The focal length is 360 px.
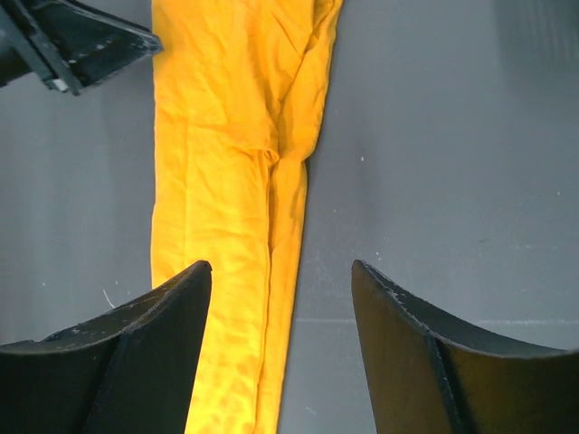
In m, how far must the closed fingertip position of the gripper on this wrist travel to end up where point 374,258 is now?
0.19

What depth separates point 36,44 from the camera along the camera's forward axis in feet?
0.89

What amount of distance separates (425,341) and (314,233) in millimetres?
263

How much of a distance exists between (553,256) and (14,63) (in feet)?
1.48

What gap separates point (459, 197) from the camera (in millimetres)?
289

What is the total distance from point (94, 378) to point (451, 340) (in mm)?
66

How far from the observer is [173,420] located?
0.10 m

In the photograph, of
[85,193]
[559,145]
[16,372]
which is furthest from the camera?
[85,193]

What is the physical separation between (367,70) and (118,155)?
29.2 centimetres

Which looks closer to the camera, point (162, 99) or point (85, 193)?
point (162, 99)

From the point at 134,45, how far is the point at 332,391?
362 millimetres

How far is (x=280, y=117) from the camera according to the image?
0.32m

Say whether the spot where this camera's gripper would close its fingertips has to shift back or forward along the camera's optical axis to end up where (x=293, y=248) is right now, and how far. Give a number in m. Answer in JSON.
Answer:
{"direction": "forward", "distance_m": 0.176}

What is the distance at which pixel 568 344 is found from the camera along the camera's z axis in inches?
10.54

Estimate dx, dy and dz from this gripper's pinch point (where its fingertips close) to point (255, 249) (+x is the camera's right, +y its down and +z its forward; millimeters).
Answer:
(-28, 7, 183)

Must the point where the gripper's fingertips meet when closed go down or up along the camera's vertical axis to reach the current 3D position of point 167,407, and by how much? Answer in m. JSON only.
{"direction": "down", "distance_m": 0.030}

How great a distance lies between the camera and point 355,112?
1.032 feet

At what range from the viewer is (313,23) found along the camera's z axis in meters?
0.30

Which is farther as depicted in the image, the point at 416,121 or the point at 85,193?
the point at 85,193

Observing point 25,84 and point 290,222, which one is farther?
point 25,84

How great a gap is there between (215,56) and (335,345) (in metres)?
0.30

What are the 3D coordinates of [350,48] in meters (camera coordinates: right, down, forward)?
(0.054, -0.152, 0.313)

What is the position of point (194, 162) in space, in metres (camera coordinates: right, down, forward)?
(-0.094, -0.058, 0.354)

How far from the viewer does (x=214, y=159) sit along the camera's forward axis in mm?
345

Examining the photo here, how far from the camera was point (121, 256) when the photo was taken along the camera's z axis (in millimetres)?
417

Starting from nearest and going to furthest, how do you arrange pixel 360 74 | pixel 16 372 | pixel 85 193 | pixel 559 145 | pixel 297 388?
pixel 16 372
pixel 559 145
pixel 360 74
pixel 297 388
pixel 85 193

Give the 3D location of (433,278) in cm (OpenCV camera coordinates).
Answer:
(12.3, 5.0, 30.0)
